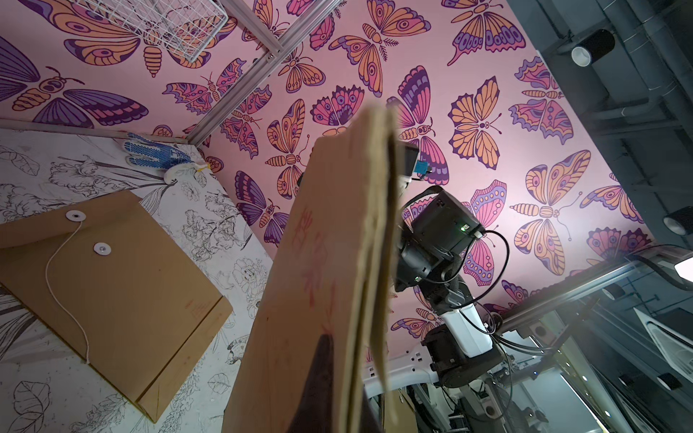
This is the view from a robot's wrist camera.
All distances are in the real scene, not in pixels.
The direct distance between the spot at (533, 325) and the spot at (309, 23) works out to 103 centimetres.
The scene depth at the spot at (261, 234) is 86 centimetres.
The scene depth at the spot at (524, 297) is 73 centimetres.
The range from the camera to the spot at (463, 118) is 68 centimetres.
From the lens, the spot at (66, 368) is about 32 centimetres away.
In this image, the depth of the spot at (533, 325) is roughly 69 centimetres.
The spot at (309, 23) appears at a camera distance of 69 centimetres.
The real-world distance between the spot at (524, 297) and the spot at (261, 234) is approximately 85 centimetres.
